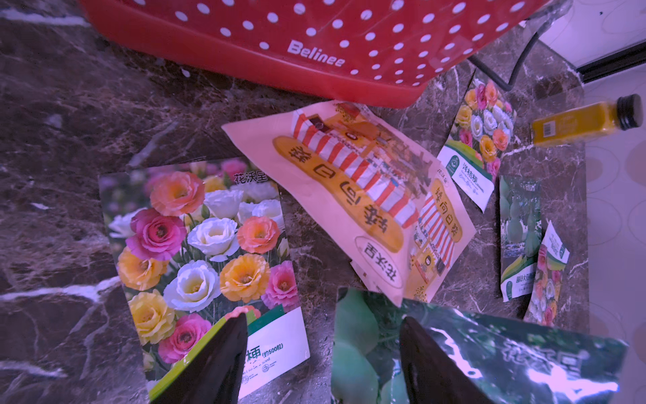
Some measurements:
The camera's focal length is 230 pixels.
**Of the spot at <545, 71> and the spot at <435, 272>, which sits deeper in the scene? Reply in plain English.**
the spot at <545, 71>

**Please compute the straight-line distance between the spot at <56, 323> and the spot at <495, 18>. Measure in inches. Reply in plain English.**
I'd say 12.6 inches.

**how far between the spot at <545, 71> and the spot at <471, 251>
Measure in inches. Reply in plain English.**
It's about 14.8 inches.

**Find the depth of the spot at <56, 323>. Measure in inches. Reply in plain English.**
Its depth is about 5.4 inches.

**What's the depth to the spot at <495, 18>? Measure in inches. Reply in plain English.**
I'd say 5.4 inches.

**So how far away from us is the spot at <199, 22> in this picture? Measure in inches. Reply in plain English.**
5.3 inches or so.

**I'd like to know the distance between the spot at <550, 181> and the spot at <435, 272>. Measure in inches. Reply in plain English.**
Approximately 13.4 inches.

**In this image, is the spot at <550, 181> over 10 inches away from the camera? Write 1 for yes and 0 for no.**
1

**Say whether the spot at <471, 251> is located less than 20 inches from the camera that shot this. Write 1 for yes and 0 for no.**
1

